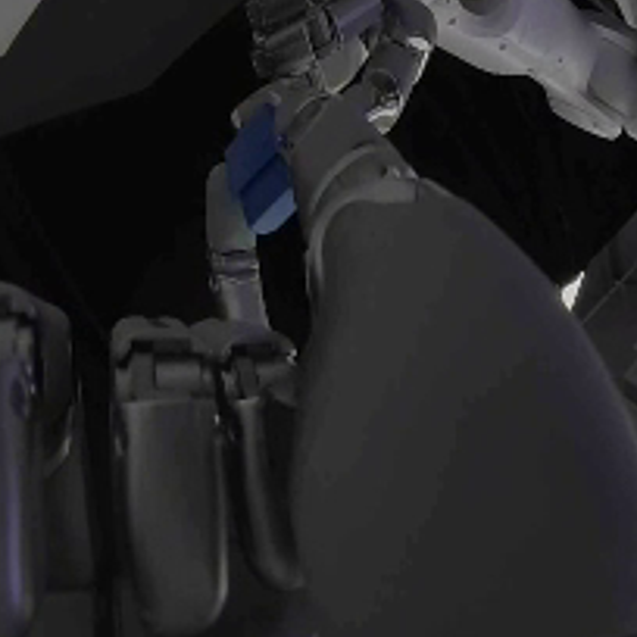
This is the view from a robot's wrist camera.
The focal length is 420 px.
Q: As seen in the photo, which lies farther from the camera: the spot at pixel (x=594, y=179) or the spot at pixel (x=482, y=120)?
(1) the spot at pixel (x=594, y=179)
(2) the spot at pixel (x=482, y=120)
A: 1
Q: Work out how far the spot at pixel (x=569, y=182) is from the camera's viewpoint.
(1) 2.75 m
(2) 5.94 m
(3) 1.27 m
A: 3
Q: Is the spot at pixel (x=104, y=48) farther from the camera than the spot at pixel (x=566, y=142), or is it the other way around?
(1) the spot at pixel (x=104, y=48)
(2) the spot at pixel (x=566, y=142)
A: 2
